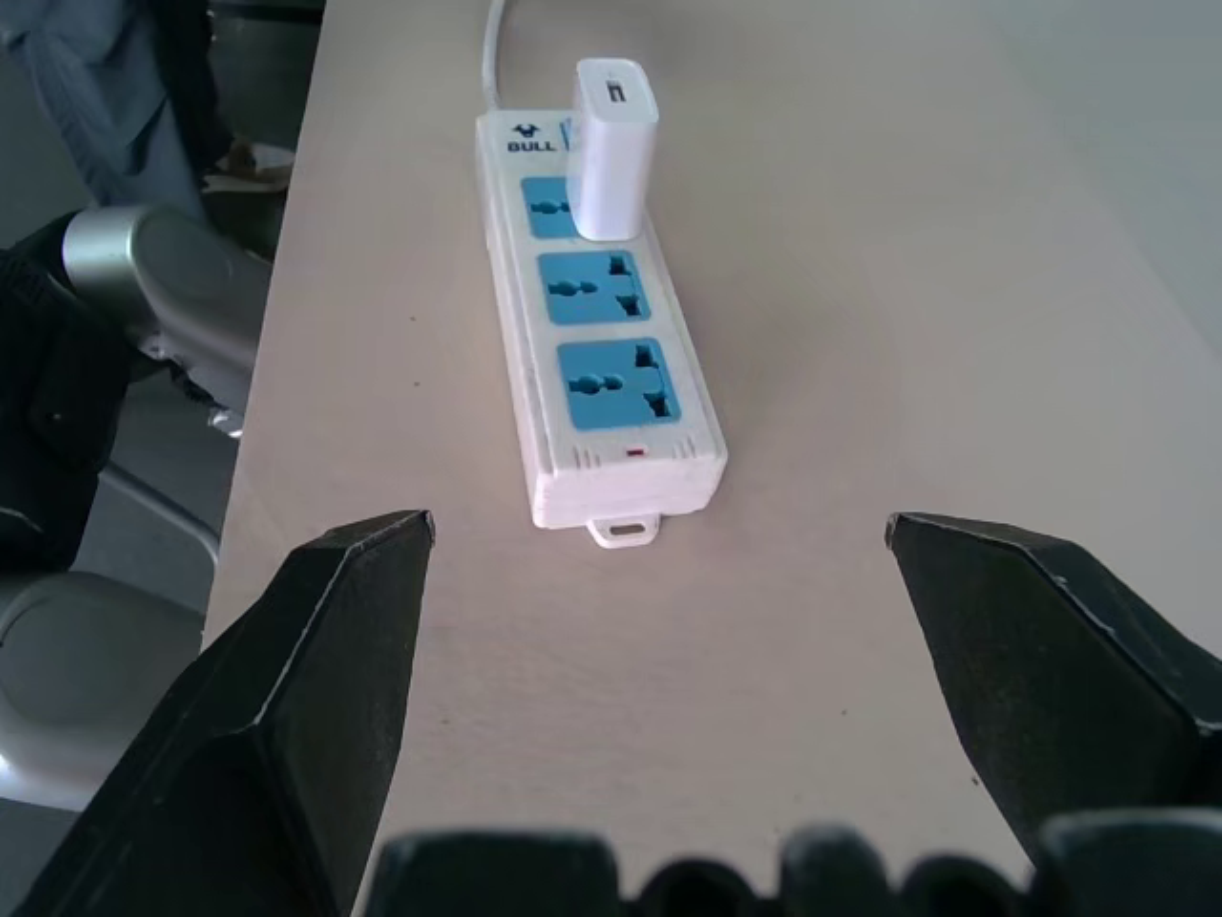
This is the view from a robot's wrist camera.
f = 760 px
**I'm wondering whether the charger is less wide than 1 centimeter. Return JSON.**
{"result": false}

**Please estimate the real-world length of the charger, taking its longest visible dimension. Use cm. A rough figure will do. Return JSON.**
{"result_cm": 6}

**Can you tell how far the strip is from the camera? Use cm. A rough figure will do. Return JSON.**
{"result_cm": 23}

